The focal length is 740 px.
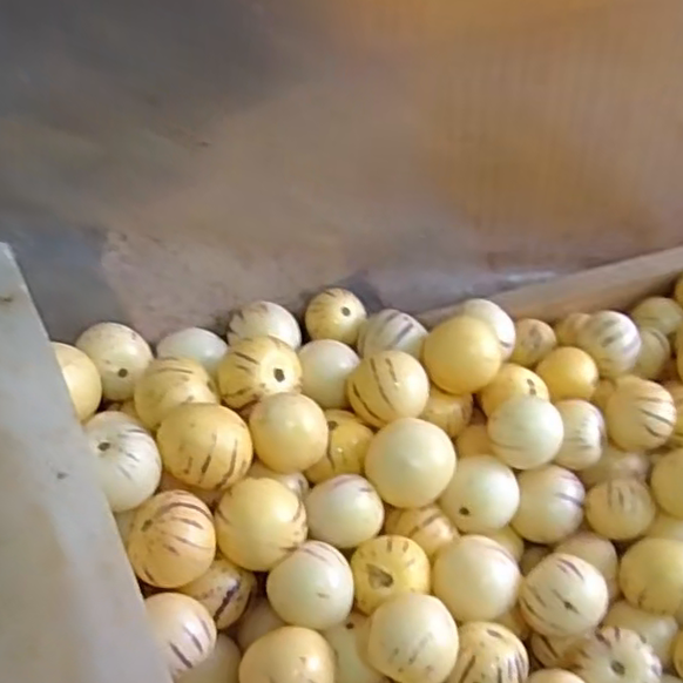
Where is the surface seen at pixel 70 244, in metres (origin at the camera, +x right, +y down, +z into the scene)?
(-0.153, -0.048, 0.466)

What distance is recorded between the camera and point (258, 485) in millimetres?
418

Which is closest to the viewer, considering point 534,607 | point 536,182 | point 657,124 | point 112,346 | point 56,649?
point 56,649

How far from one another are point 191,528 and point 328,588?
81 mm

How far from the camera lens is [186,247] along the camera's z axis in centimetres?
50.5

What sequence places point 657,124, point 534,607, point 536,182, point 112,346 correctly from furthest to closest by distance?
point 536,182, point 657,124, point 112,346, point 534,607

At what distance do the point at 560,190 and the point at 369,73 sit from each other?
0.19 metres

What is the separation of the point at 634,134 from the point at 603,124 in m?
0.02

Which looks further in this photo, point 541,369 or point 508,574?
point 541,369

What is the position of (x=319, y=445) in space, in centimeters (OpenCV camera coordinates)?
(-1.2, 6.6, 44.5)

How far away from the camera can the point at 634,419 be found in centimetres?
47.1

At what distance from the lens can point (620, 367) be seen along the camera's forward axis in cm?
51.8

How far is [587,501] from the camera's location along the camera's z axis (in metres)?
0.47

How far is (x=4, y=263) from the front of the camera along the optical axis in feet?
1.32

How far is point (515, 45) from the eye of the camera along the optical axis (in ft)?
1.87

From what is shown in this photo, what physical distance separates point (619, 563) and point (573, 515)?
4.3 centimetres

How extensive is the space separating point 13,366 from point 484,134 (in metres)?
0.38

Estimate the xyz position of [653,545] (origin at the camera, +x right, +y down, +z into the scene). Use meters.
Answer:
(0.194, 0.126, 0.428)

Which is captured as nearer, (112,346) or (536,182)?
(112,346)

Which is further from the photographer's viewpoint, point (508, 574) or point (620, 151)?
point (620, 151)

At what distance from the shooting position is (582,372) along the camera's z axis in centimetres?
51.3

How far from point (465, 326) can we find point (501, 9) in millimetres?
201

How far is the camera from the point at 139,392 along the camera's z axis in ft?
1.51
